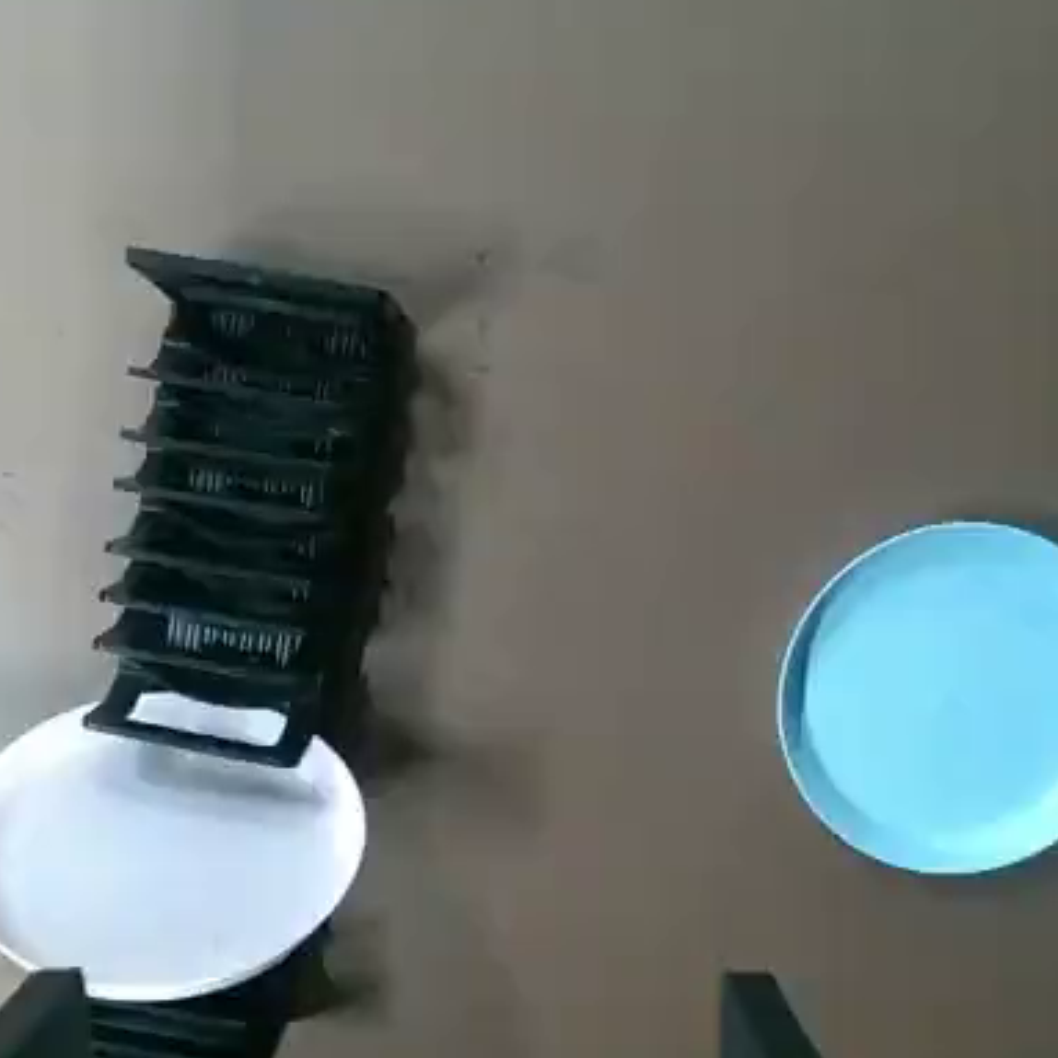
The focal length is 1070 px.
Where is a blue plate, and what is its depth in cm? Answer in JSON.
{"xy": [959, 672], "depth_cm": 55.6}
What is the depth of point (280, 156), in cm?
54.1
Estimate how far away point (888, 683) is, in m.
0.56
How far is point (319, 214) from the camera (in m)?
0.54
